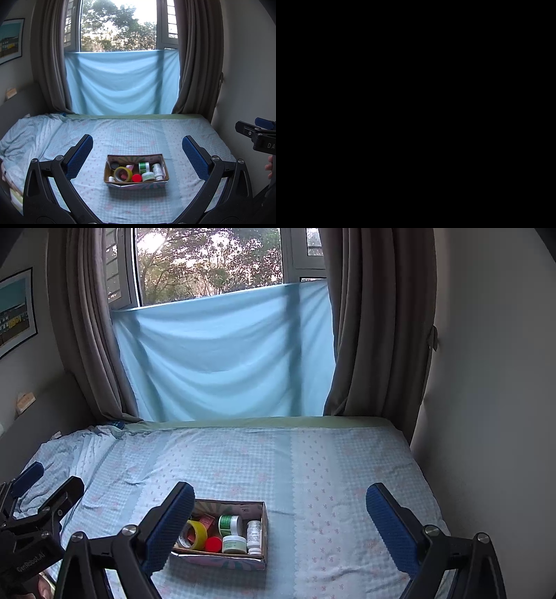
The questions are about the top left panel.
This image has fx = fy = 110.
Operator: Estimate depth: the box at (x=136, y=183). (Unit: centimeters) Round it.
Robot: About 40 centimeters
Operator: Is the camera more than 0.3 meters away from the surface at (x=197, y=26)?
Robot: Yes
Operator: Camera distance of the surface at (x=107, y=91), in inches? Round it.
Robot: About 46 inches
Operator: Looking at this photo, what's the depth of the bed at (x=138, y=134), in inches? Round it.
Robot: About 32 inches
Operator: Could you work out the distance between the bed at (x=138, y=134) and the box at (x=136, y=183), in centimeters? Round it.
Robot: About 44 centimeters
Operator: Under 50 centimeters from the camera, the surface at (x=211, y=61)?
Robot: No
